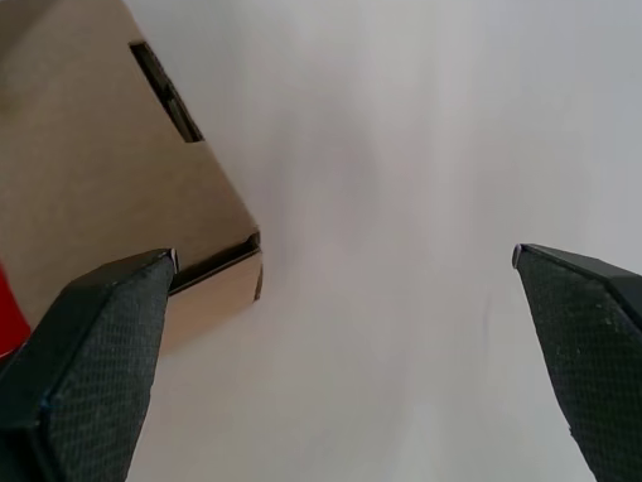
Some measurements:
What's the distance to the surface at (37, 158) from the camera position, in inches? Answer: 4.4
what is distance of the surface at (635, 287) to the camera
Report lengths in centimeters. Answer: 7.2
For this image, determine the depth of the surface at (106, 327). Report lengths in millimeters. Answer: 69
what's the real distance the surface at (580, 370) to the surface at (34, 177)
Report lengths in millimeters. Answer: 116
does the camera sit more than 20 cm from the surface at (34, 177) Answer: No.
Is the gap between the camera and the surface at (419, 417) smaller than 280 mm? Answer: Yes.
